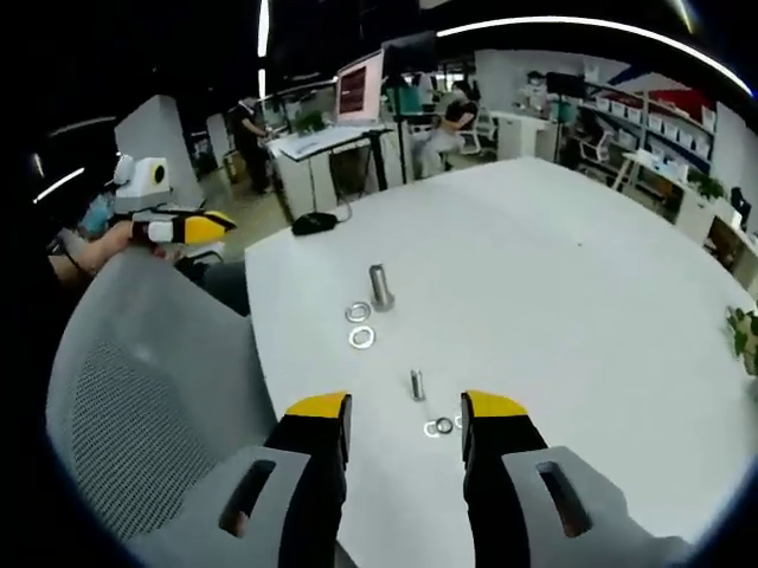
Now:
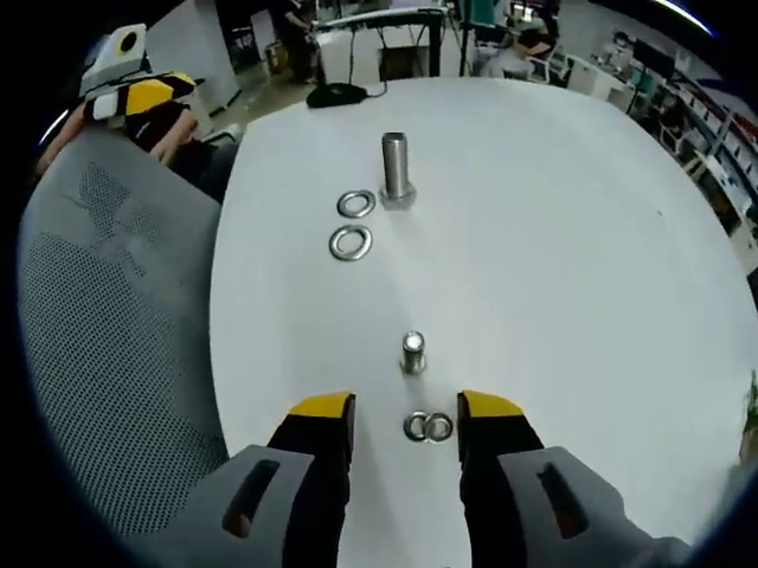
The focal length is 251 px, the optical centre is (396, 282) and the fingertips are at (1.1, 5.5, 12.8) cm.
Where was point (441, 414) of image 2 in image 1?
[444, 418]
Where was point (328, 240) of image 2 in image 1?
[346, 338]
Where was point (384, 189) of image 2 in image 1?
[374, 299]
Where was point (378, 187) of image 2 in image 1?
[369, 299]
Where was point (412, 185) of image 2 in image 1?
[392, 293]
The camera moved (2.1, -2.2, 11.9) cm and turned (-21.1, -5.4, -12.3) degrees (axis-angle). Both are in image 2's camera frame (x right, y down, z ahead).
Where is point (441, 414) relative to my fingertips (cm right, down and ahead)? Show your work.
Match in image 1: (444, 418)
Lens distortion: too large to triangulate
Depth: about 13.7 cm
Right of the camera: about 2.8 cm
Down from the camera: about 8.1 cm
Offset = (right, down, depth) - fingertips = (2.8, 8.1, 13.7) - (1.1, 5.5, 12.8) = (1.7, 2.6, 0.9) cm
Between the fingers? no
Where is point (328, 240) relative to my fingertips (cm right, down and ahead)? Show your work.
Match in image 1: (346, 338)
Lens distortion: small
Without the rotation = (346, 338) rotated by (21.1, 5.4, 12.3) degrees = (370, 236)
Disparity in x = 370 - 328 = 42 px
Pixels from centre = 370 - 396 = -26 px
Depth = (focal length * move right - pixels from centre * move ahead) / disparity = (251 * 2.1 - (-26) * 11.9) / 42 = (527.1 - (-309.4)) / 42 = 836.5 / 42 = 19.9 cm
Right of the camera = (x - centre x) * depth / focal length = (328 - 396) * 19.9 / 251 = -5.4 cm
Down from the camera = (y - centre y) * depth / focal length = (240 - 282) * 19.9 / 251 = -3.3 cm
Offset = (right, down, depth) - fingertips = (-5.4, -3.3, 19.9) - (1.1, 5.5, 12.8) = (-6.5, -8.8, 7.1) cm
Between the fingers? no
